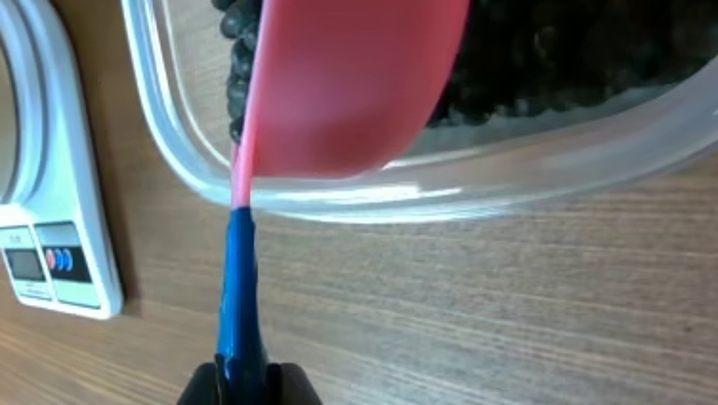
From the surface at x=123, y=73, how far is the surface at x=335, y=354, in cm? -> Close to 18.5 centimetres.
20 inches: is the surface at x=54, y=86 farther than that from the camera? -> no
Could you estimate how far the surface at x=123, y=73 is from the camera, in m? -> Estimated at 0.315 metres.
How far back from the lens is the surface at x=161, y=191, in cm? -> Roughly 31.3 centimetres from the viewpoint.
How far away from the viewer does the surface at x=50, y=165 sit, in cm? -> I'd estimate 34.0 centimetres.
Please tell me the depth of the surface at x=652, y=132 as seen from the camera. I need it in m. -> I'd say 0.096 metres.
